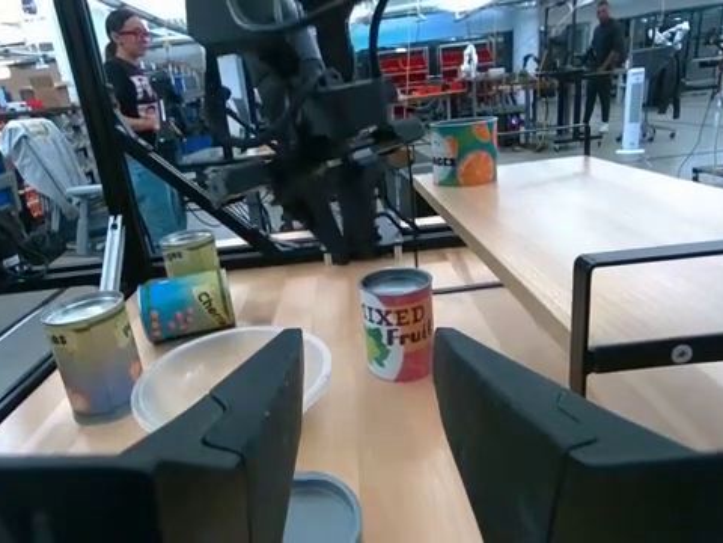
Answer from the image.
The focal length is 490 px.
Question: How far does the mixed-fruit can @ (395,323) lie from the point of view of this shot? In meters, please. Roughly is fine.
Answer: Looks like 0.42 meters.

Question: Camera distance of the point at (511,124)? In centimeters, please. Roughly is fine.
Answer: Its depth is about 439 centimeters.

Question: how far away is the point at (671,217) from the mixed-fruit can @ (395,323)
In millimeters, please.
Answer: Roughly 209 millimeters in a straight line.

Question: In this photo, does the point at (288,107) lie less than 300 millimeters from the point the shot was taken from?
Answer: no

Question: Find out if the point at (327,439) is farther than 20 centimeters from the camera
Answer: yes

